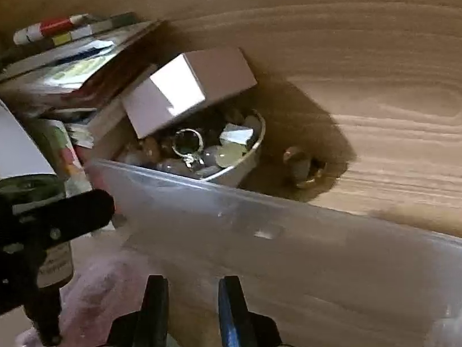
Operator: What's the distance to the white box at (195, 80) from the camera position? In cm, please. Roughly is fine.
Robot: 20 cm
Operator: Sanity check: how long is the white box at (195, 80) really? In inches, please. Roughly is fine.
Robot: 4 in
